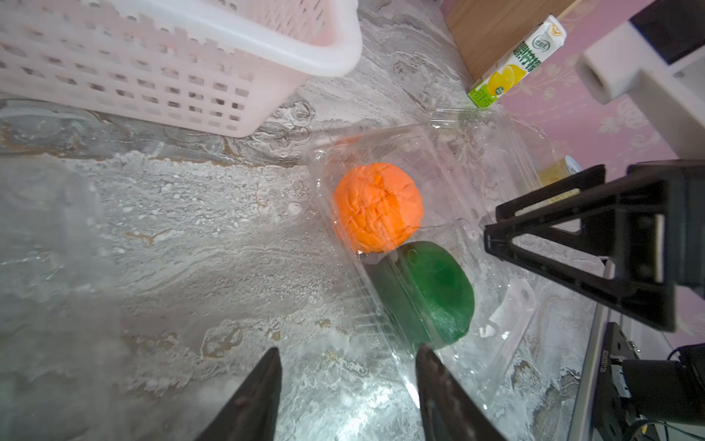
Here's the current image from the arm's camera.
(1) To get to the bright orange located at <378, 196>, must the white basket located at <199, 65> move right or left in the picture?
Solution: right
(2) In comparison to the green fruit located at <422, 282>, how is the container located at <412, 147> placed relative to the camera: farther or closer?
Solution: farther
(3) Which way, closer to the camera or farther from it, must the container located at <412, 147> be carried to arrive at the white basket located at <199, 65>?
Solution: closer
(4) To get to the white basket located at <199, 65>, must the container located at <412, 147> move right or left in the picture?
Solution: left
